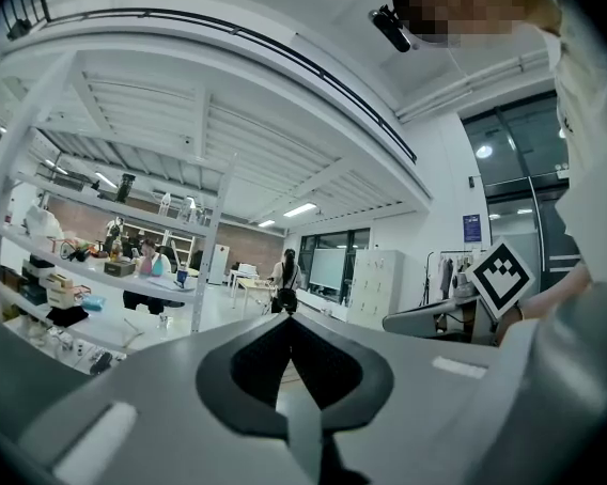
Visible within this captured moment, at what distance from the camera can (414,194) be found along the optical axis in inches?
88.79

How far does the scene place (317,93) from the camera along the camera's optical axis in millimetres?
1210

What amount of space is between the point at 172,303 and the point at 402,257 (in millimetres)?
4638

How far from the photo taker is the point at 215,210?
2.917 ft

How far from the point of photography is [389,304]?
104.19 inches

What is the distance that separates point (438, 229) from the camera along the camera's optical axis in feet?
8.241

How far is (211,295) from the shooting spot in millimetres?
3929

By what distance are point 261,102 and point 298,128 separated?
0.709 m

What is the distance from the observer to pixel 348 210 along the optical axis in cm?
413.4

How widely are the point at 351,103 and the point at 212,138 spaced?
1.932 m

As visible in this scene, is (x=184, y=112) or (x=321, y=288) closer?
(x=184, y=112)

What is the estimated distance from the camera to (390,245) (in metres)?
3.297

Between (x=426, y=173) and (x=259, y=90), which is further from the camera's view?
(x=426, y=173)

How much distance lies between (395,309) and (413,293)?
44.0cm

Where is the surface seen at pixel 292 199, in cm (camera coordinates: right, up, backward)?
(-25.8, 101.7, -368.7)

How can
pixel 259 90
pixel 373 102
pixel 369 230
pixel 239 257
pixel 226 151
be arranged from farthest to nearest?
pixel 239 257 → pixel 369 230 → pixel 373 102 → pixel 226 151 → pixel 259 90

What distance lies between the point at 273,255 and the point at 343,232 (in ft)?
8.705

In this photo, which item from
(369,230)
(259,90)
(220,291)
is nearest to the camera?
(259,90)

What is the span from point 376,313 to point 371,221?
212.8 centimetres

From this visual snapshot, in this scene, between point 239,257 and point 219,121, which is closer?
point 219,121

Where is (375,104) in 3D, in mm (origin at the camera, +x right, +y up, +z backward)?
(1573, 2885, -2610)

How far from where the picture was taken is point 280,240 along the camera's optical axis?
19.485ft

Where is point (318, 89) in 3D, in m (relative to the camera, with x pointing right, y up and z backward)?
(0.171, 1.441, -1.162)
